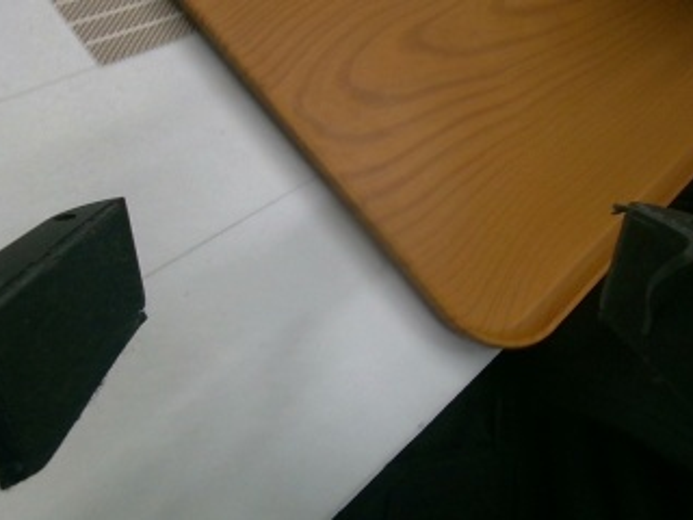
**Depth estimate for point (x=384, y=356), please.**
183 millimeters or so.

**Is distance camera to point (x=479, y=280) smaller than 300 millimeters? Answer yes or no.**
yes

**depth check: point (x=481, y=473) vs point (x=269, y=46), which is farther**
The more distant is point (x=269, y=46).

